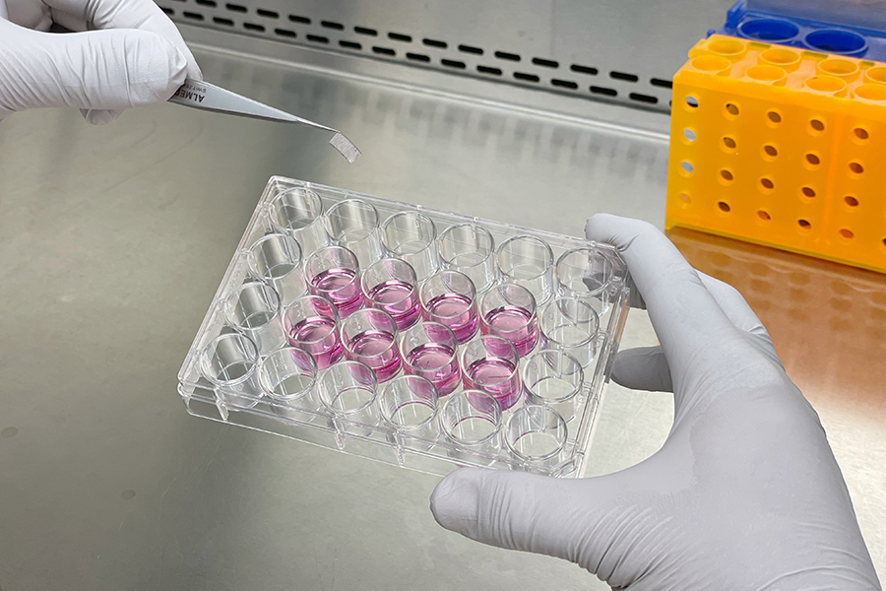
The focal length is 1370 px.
### How far away does the clear 24-well plate @ <450, 394> sit from the point where this was shot in metres?
About 0.456 meters

### Please report the distance between the lens and pixel <271, 281>. (in metres)
About 0.478 meters

### What's the depth of the metal tweezers @ <250, 109> in this frame in metres?
About 0.457 meters

### Distance, pixel <409, 168> to the metal tweezers @ <250, 109> in metres?
About 0.125 meters

### What's the depth to pixel <409, 168> in metres?
About 0.570 meters

### How far away does pixel <590, 72> sit from the point where this was shot in metres?
About 0.565 meters

### Estimate the distance that separates pixel <271, 281> and the clear 24-well plate @ <450, 394>. (in metres)
About 0.076 meters

### Tell me how far it is between pixel <590, 72> and pixel <872, 240>. (in metres)
About 0.136 meters

